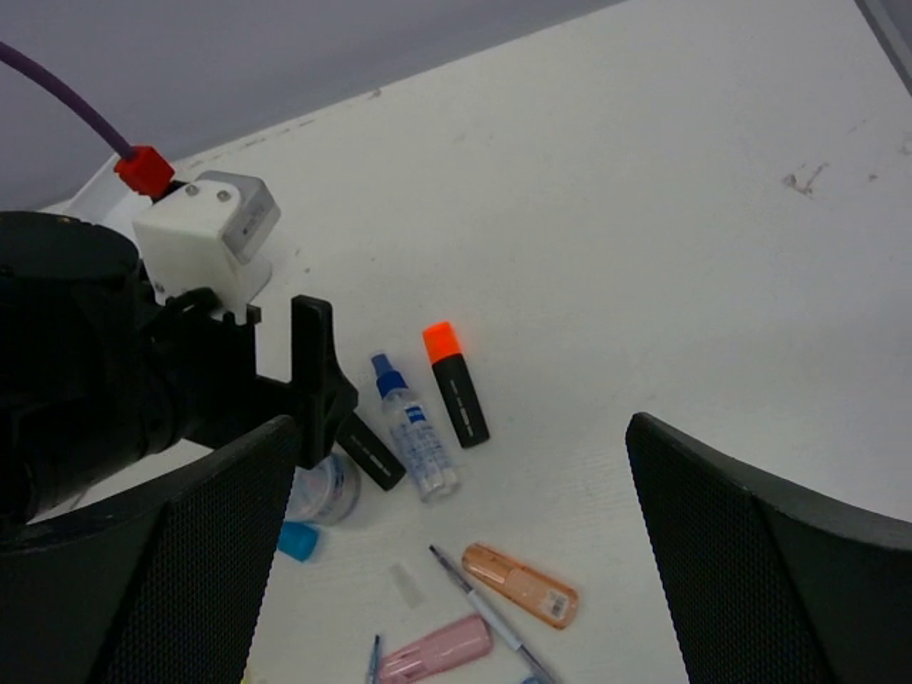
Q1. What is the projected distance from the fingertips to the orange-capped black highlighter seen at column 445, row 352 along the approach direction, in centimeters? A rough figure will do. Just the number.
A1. 21

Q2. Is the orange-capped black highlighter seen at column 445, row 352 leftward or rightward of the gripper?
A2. left

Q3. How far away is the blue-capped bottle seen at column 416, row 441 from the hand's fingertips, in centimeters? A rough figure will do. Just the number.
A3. 28

